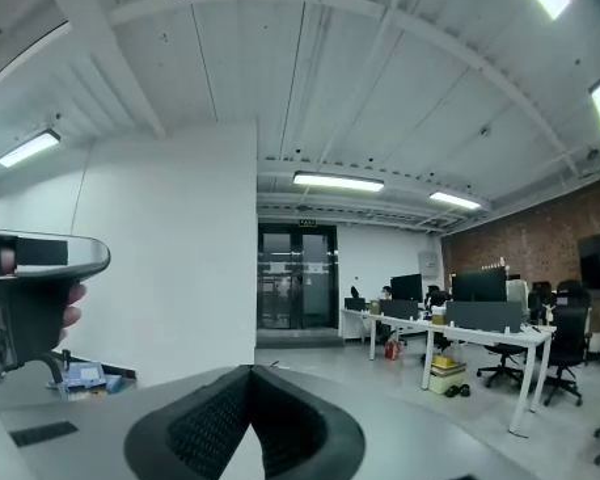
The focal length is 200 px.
I need to know: is the point at (x=144, y=266) over 0.53 metres from the camera?
Yes.
What's the camera's distance to the point at (x=292, y=211), in metres?
Approx. 3.73 metres.
Which one is closer to the lens, the point at (x=92, y=307) or the point at (x=144, y=121), in this image?
The point at (x=92, y=307).
Give the depth of the point at (x=393, y=239) relative to the camera. Report lengths in metres.
Approx. 4.57 metres.
How far is the point at (x=283, y=259) from me, looking through this camera, in metres?
Approx. 4.03 metres.
What is the distance between the camera and the point at (x=147, y=310), in metres?
Approx. 1.21 metres.
How distant is the point at (x=144, y=266) from the point at (x=292, y=211), in metres?
Approx. 2.78 metres.
